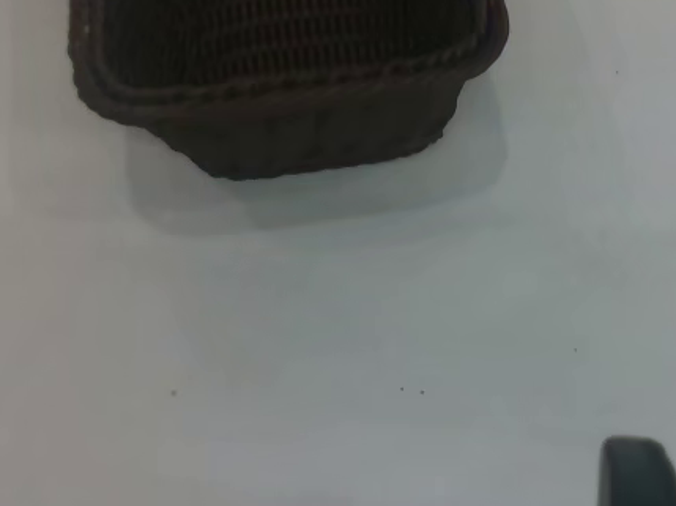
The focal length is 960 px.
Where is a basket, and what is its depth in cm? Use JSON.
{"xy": [295, 32], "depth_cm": 56.9}
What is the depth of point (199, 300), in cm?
48.3
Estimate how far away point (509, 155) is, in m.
0.54
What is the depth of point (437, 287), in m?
0.49
